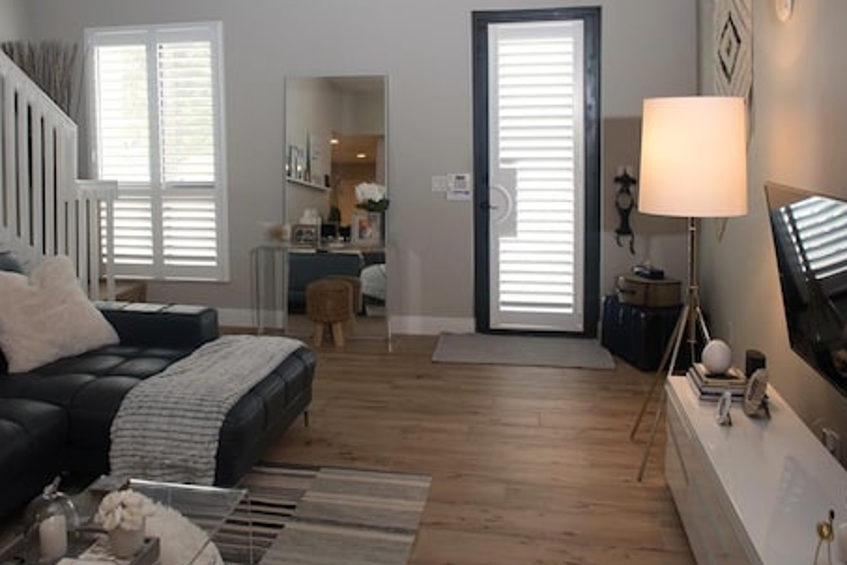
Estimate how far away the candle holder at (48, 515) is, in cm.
211.1
